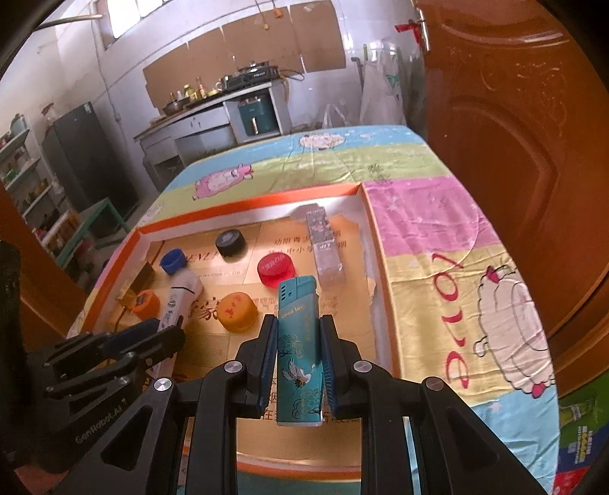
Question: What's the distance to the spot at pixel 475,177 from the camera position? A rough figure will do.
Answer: Around 50 cm.

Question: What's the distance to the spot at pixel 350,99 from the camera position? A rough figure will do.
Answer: Around 151 cm.

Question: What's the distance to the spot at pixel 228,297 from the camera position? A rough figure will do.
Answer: Around 17 cm.

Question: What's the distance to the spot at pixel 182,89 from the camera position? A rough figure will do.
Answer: Around 150 cm.

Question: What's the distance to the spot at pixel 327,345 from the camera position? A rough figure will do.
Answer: Around 9 cm.

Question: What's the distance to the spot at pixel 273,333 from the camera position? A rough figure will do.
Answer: Around 10 cm.

